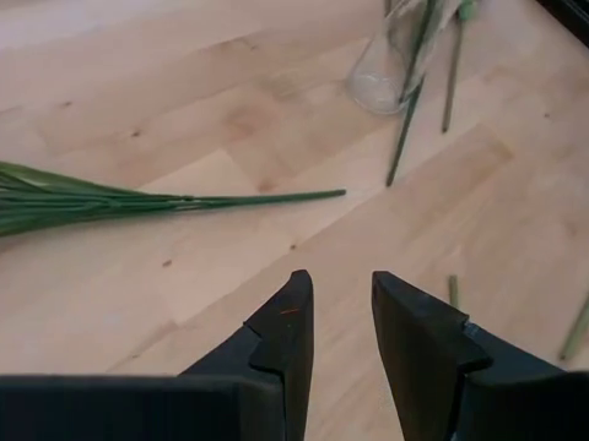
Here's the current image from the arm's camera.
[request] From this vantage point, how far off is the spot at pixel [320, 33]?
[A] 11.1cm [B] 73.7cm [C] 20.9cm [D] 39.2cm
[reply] D
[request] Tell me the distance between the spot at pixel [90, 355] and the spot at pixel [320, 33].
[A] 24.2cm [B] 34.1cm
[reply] B
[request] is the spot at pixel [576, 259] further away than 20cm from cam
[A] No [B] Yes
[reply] B
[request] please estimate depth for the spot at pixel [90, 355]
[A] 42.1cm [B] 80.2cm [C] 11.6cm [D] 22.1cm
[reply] D
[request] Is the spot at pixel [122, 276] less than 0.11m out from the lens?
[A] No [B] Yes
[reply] A
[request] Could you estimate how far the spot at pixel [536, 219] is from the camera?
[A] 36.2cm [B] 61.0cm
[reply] A
